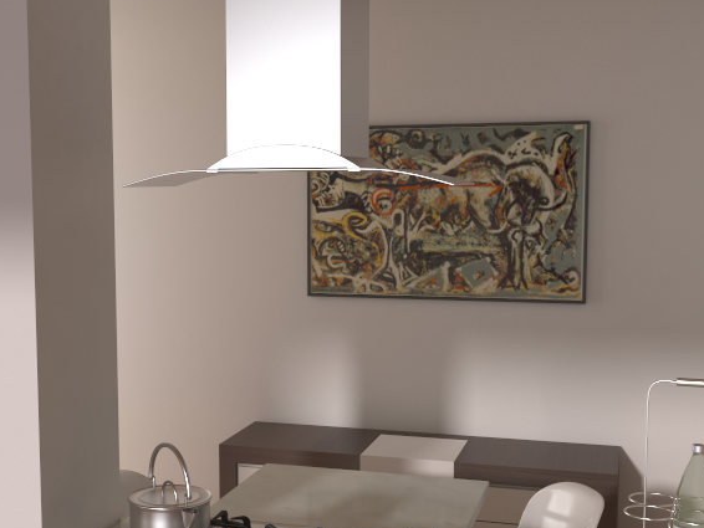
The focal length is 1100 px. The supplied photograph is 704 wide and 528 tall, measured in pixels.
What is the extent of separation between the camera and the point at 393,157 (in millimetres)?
5137

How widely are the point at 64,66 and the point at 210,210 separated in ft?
9.53

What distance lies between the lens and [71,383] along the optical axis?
8.35ft

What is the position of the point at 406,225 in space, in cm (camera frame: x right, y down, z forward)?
(25, -18, 515)

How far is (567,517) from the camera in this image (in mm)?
3408

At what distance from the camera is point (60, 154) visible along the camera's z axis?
2480 millimetres

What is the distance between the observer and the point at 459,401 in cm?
516

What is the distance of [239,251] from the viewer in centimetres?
537

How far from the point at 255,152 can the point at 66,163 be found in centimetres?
50

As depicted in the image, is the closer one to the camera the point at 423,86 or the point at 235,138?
the point at 235,138

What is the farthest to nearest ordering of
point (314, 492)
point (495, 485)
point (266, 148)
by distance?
point (495, 485) → point (314, 492) → point (266, 148)

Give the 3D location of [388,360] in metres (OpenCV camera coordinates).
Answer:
(0.17, 0.46, 5.23)

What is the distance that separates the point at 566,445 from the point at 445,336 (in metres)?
0.72

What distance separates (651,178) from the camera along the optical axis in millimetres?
4889

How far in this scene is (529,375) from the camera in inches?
200

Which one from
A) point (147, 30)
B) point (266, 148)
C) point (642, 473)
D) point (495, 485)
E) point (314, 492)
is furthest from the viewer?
point (147, 30)

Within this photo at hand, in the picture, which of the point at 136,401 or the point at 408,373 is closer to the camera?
the point at 408,373

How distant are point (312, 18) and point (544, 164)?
287cm

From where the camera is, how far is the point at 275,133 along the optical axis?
7.53 feet

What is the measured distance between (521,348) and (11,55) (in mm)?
3224

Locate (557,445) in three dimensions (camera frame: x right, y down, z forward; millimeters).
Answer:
(906, 805, 4959)

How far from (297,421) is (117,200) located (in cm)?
144

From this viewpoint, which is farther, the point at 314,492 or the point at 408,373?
the point at 408,373
